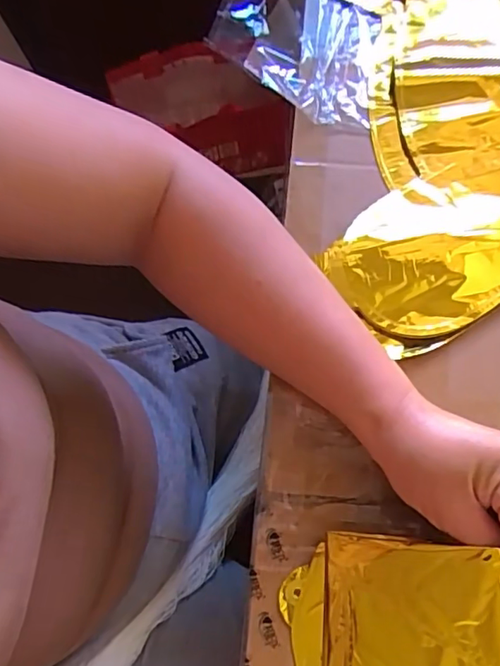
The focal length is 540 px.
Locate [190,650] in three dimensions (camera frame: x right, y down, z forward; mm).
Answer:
(-48, 259, 417)

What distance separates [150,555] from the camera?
431mm

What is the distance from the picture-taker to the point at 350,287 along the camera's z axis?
1.232ft

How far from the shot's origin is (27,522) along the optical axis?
273 mm

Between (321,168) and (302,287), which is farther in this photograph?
(321,168)

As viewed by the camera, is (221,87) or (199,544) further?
(221,87)

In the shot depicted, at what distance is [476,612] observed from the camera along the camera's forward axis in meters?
0.259

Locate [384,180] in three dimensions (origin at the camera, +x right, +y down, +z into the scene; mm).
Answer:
(103, -113, 413)

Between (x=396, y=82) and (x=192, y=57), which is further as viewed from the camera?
(x=192, y=57)

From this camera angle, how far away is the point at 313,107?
442mm

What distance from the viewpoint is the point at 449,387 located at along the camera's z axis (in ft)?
1.158

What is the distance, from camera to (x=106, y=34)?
1.048 m

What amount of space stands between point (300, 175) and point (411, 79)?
115 mm

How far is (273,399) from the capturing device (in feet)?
1.194

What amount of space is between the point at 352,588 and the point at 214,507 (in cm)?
22.2

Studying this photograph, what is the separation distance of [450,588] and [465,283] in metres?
0.204

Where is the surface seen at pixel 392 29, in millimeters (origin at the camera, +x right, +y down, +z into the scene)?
(118, -244, 461)

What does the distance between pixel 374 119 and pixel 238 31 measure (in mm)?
135

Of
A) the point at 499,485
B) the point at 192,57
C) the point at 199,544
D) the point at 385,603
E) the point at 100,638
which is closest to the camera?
the point at 499,485

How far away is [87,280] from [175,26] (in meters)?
0.523

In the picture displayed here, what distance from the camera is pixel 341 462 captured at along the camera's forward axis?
1.144ft

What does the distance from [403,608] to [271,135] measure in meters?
0.719

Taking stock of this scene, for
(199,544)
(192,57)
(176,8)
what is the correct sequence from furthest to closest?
1. (192,57)
2. (176,8)
3. (199,544)
